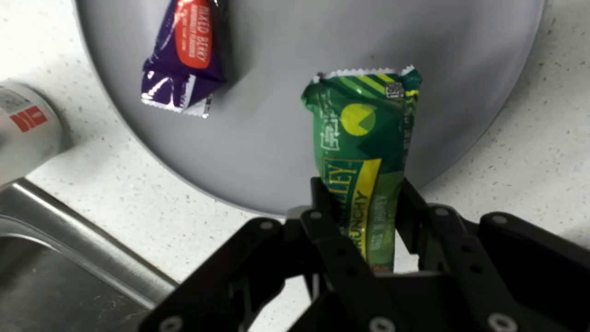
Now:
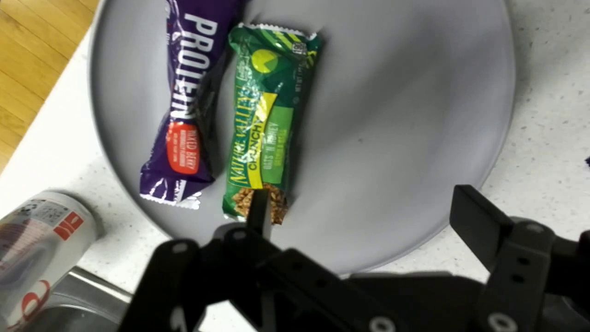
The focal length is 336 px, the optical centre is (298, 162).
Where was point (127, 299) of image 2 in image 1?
[91, 231]
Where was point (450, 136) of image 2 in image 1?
[470, 62]
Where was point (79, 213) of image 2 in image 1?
[43, 110]
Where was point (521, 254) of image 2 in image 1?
on the gripper
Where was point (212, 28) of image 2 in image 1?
out of view
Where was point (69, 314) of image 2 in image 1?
[18, 246]
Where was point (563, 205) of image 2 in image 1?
[571, 158]
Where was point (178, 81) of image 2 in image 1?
out of view
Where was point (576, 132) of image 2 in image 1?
out of view
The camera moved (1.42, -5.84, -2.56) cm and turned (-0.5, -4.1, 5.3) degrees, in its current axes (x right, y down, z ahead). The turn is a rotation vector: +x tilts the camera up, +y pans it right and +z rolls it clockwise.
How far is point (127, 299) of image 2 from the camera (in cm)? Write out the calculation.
In image 1: (91, 231)
Lens distortion: small
Corrected for the turn = (91, 231) rotated by (0.5, 4.1, -5.3) degrees = (130, 242)
Disparity in y = 242 - 299 = -57 px
Pixels from centre = 242 - 162 = 80 px
Depth = (focal length * move down - pixels from centre * move ahead) / disparity = (336 * (-5.84) - 80 * (-2.56)) / (-57) = (-1962.24 - (-204.8)) / (-57) = -1757.44 / (-57) = 30.8 cm
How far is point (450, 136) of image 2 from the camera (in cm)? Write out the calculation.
In image 1: (470, 62)
Lens distortion: small
Corrected for the turn = (470, 62) rotated by (0.5, 4.1, -5.3) degrees = (491, 37)
Disparity in y = 37 - 136 = -99 px
Pixels from centre = 37 - 162 = -125 px
Depth = (focal length * move down - pixels from centre * move ahead) / disparity = (336 * (-5.84) - (-125) * (-2.56)) / (-99) = (-1962.24 - 320) / (-99) = -2282.24 / (-99) = 23.1 cm
